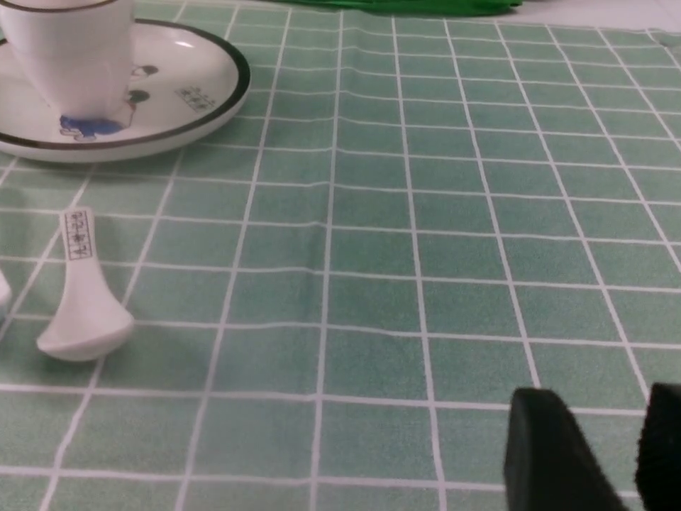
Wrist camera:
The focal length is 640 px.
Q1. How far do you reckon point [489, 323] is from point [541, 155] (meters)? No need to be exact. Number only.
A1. 0.17

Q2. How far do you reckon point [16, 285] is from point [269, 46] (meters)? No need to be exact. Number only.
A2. 0.31

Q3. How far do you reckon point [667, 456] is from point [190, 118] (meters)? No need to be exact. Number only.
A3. 0.38

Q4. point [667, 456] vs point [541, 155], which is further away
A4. point [541, 155]

